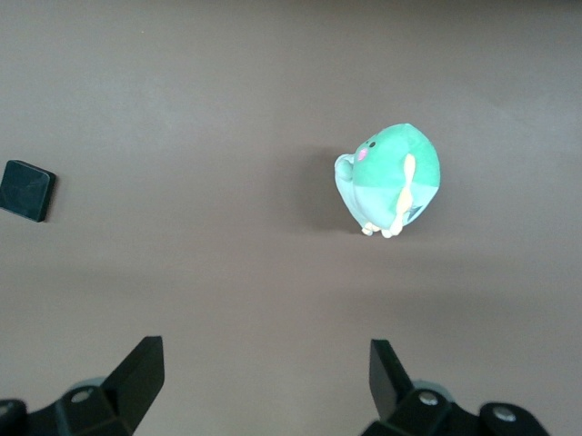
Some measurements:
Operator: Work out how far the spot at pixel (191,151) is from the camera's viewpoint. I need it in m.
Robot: The spot at pixel (191,151) sits about 0.572 m away.
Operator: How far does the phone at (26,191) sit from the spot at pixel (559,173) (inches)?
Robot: About 34.4 in.
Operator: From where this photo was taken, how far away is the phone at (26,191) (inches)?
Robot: 22.5 in.
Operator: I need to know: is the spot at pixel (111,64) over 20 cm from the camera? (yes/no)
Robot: Yes.
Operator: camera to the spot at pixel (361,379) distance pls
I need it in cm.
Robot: Its depth is about 61.9 cm.
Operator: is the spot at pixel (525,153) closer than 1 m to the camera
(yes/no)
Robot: Yes.
